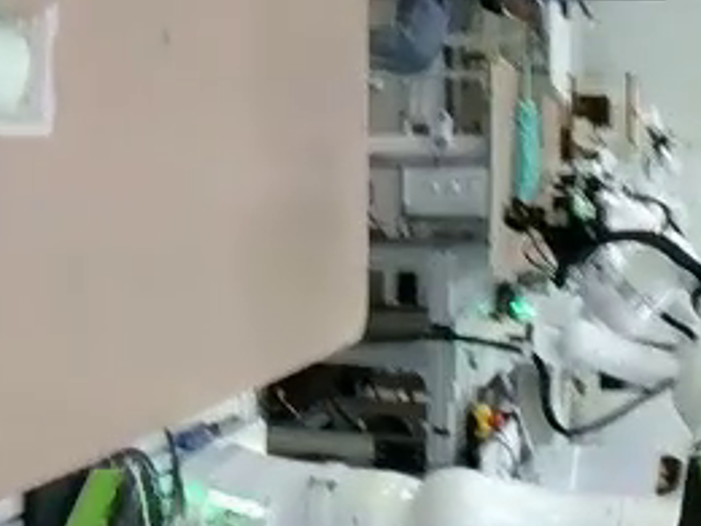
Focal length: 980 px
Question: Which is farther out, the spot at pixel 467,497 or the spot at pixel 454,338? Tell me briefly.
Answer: the spot at pixel 454,338

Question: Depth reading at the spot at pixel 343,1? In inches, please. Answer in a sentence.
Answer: I'd estimate 48.9 in.

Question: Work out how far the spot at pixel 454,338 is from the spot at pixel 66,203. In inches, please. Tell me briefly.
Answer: 76.6 in or so.

